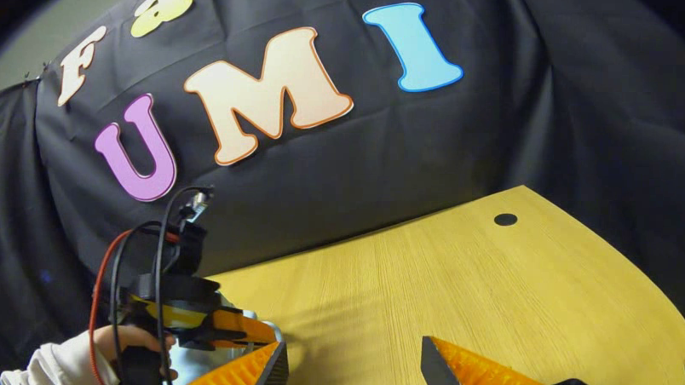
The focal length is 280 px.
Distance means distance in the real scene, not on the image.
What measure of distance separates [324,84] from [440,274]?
1.722 ft

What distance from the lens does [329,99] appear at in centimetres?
59.4

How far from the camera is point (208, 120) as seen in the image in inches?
23.31

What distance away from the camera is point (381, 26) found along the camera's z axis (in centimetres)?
53.9

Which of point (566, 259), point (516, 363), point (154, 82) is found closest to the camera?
point (516, 363)

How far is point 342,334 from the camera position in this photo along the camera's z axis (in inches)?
16.10

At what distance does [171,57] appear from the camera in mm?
534

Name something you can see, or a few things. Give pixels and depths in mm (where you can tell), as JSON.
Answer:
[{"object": "bare table", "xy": [486, 290], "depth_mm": 390}, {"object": "white sleeve", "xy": [51, 383]}]

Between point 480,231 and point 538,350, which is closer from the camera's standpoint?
point 538,350

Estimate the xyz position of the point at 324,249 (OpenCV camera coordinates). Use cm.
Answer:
(-4.9, 17.3, 70.9)

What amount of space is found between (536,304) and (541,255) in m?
0.13

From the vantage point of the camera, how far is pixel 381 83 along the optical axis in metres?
0.58

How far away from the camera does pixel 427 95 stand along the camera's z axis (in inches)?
23.26

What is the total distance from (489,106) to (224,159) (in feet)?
2.23

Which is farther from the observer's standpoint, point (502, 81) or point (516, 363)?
point (502, 81)

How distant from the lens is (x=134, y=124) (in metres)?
0.56

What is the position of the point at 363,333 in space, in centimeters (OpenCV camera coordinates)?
(3.4, 26.5, 39.6)

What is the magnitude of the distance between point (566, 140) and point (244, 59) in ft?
2.99
